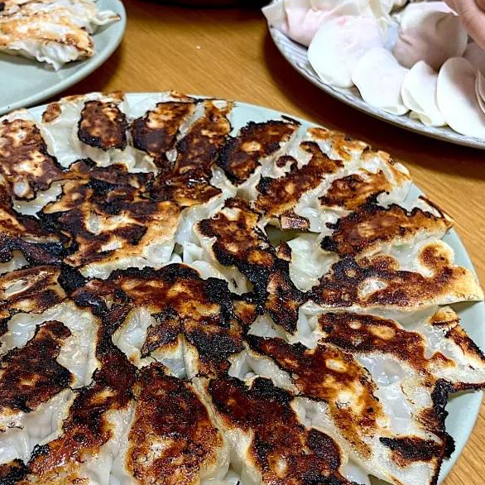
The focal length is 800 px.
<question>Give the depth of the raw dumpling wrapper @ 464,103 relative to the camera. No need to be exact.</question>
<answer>It's 60 centimetres away.</answer>
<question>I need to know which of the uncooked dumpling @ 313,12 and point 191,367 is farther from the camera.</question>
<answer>My answer is the uncooked dumpling @ 313,12.</answer>
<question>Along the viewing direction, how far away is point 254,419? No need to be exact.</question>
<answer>Around 41 centimetres.</answer>
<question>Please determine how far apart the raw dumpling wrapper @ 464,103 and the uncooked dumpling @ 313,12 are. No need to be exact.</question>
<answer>I'd say 16 centimetres.</answer>
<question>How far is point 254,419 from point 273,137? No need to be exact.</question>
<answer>That's roughly 22 centimetres.</answer>
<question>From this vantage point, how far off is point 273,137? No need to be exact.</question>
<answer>I'd estimate 56 centimetres.</answer>
